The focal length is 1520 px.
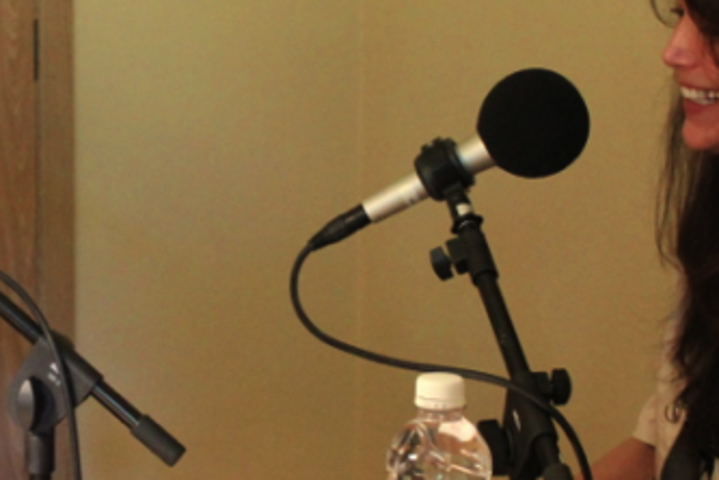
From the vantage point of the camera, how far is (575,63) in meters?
2.62

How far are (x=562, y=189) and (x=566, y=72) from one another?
0.20 metres

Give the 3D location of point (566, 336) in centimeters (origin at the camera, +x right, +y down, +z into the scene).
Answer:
(35, 16, 271)

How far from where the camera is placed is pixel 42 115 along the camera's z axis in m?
2.89

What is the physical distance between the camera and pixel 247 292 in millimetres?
3149

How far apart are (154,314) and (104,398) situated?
1.69 metres

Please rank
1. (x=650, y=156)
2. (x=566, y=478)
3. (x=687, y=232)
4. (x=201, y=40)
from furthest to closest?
(x=201, y=40) > (x=650, y=156) > (x=687, y=232) > (x=566, y=478)

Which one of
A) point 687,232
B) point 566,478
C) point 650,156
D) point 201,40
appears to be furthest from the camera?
point 201,40

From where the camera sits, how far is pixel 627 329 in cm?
257

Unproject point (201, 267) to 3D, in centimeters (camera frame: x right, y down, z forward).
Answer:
(-32, 6, 309)

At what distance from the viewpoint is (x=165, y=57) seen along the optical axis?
3009mm

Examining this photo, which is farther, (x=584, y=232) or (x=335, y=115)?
(x=335, y=115)

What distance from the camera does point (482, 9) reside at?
9.34 ft

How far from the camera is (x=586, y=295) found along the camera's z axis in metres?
2.65

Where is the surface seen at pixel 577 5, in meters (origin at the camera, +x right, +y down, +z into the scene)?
(0.36, -0.40, 2.62)

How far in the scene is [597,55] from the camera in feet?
8.46

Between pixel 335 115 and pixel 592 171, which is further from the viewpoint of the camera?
pixel 335 115

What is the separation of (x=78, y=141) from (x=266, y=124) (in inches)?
16.3

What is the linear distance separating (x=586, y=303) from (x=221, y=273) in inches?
31.8

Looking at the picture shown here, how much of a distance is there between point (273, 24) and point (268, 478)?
3.12ft

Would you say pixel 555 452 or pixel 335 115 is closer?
pixel 555 452

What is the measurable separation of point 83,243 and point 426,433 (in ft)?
6.34

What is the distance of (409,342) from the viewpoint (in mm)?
3109
